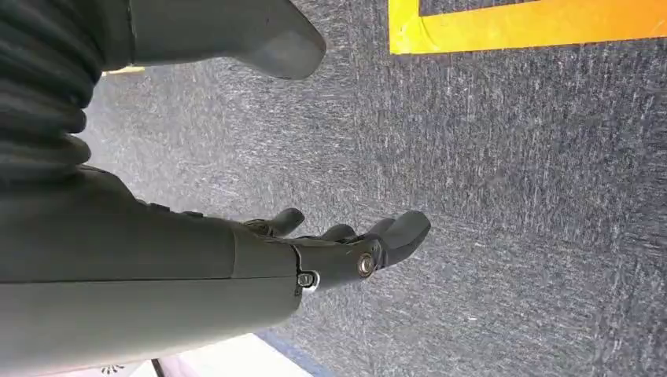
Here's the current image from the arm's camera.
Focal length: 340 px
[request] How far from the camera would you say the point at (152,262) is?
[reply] 22 cm from the camera.
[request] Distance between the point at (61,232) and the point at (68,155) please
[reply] roughly 4 cm
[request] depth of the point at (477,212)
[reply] That's 61 cm.
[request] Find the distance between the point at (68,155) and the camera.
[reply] Looks like 19 cm.
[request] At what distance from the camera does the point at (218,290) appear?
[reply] 25 cm from the camera.
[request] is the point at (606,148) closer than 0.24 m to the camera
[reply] no
